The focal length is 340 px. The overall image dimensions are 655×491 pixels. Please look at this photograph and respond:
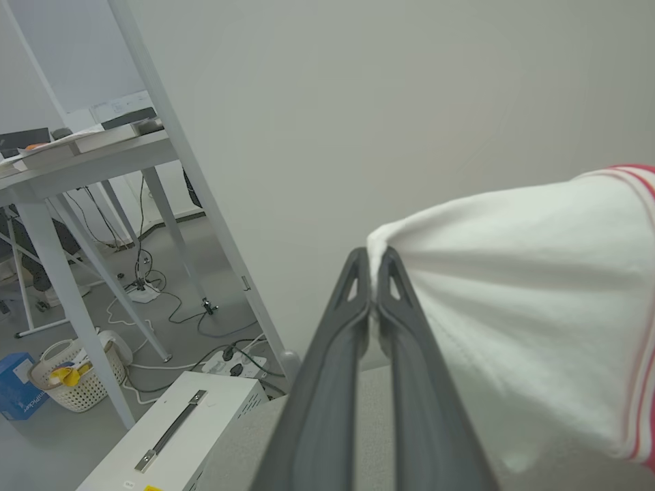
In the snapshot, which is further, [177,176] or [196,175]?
[177,176]

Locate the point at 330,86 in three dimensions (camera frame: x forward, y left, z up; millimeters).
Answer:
(478, -5, 232)

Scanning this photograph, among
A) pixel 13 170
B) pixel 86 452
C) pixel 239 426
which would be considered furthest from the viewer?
pixel 86 452

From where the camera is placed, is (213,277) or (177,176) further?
(177,176)

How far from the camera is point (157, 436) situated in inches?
28.34

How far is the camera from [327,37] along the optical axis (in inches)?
17.71

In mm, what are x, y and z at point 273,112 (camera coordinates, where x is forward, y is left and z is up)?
(503, 80, 201)

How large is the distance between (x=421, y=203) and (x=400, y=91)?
0.180 metres

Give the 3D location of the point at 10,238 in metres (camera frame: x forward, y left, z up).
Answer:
(1.683, 1.522, 0.035)

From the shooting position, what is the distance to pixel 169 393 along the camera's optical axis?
0.828 m

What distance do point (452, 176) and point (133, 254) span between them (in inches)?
85.70

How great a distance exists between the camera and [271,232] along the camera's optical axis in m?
0.598

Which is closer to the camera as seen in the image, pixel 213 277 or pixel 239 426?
pixel 239 426

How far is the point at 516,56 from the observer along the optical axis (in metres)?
0.432

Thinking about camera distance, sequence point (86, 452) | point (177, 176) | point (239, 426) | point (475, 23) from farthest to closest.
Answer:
1. point (177, 176)
2. point (86, 452)
3. point (239, 426)
4. point (475, 23)

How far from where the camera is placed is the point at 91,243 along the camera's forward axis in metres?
1.084

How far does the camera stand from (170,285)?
1.735m

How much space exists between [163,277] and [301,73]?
164.5cm

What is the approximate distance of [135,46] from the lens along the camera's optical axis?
0.483 metres

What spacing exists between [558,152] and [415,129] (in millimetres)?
232

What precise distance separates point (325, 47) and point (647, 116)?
19.73 inches

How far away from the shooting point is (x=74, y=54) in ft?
2.608

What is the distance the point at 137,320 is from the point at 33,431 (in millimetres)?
439
